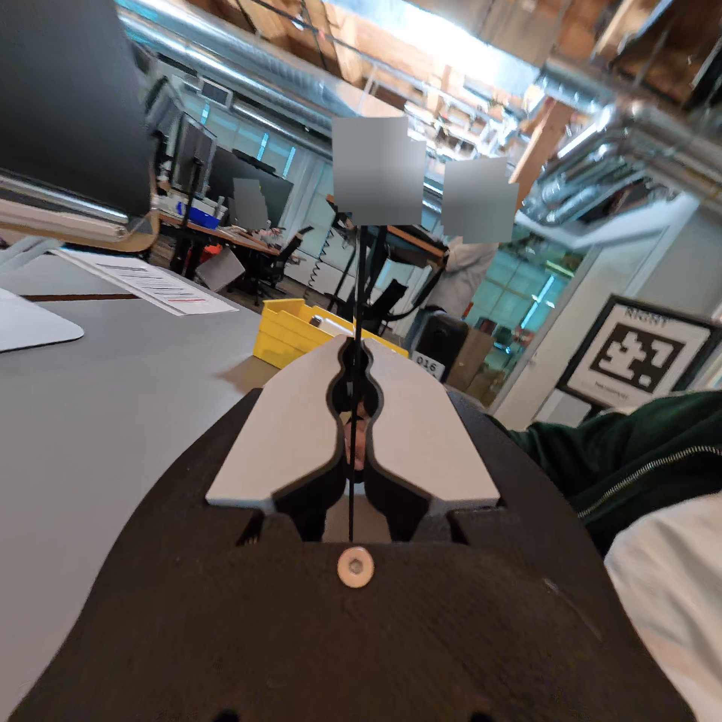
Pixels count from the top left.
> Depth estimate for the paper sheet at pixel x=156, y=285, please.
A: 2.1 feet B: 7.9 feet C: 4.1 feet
A
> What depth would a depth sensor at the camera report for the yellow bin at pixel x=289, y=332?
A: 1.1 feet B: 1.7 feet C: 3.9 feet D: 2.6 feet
B
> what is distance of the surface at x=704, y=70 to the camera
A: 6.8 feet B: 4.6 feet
A
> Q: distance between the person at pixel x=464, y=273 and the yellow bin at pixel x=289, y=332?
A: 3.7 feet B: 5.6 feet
B
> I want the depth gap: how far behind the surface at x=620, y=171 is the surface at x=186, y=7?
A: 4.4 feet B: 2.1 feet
A
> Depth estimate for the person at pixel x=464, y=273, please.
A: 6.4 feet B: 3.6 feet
A
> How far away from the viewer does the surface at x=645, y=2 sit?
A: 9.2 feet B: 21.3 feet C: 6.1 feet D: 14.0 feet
C
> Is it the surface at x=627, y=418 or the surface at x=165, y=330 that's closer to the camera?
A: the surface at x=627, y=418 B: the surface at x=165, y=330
A
